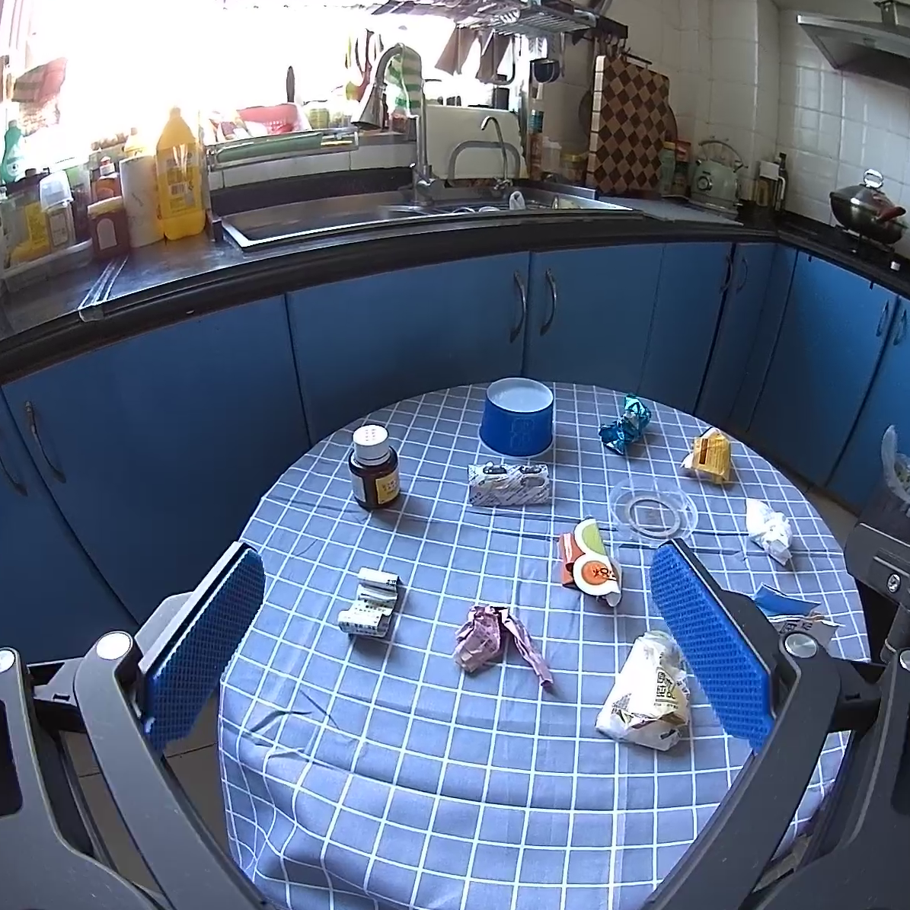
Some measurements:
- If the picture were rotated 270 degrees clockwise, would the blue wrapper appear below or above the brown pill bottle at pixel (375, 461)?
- Above
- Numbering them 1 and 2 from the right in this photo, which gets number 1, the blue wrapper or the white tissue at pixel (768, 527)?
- The white tissue
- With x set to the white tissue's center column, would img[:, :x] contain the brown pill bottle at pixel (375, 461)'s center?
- Yes
